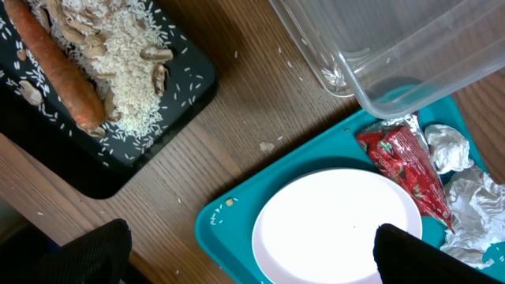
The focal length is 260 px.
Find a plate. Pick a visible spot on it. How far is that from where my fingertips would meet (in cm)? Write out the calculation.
Where the fingertips would meet: at (250, 233), depth: about 9.5 cm
Plate: at (319, 219), depth: about 29.5 cm
Forward = object depth - fingertip depth = 29.5 - 9.5 = 20.0 cm
Right of the fingertips: about 7.8 cm
Down from the fingertips: about 5.5 cm
Total distance = sqrt(forward^2 + right^2 + down^2) = sqrt(20.0^2 + 7.8^2 + 5.5^2) = 22.2 cm
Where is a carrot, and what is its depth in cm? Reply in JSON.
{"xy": [74, 89], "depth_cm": 22.3}
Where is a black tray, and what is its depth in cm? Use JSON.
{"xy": [67, 152], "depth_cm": 26.7}
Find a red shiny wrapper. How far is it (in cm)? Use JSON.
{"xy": [398, 154], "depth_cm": 23.7}
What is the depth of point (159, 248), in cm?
32.9
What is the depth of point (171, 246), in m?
0.328
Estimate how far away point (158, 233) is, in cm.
32.1
